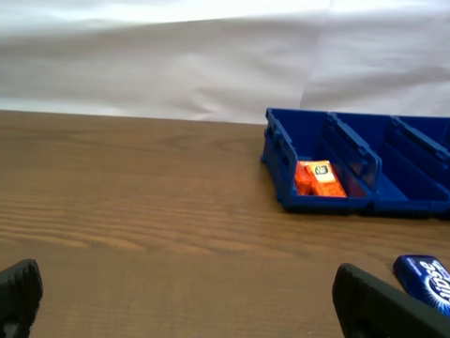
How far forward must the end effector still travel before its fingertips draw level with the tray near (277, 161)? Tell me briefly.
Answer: That'd be 312 mm.
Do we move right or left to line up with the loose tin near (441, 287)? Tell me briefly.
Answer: For the loose tin near (441, 287), it's right.
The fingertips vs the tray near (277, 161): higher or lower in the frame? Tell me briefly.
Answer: The fingertips are lower in the frame.
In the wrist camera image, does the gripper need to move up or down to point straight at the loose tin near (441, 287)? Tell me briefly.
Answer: Down, as the camera sees it.
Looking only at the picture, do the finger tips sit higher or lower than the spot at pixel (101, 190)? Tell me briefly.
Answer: In the picture, the finger tips appear lower than the spot at pixel (101, 190).
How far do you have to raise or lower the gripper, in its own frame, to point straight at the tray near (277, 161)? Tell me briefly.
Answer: It's 100 mm down in the gripper's frame.
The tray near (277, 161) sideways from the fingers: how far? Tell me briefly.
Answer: Close to 110 mm right.
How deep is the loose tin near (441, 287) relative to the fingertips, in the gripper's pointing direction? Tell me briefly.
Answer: I'd say 137 mm.
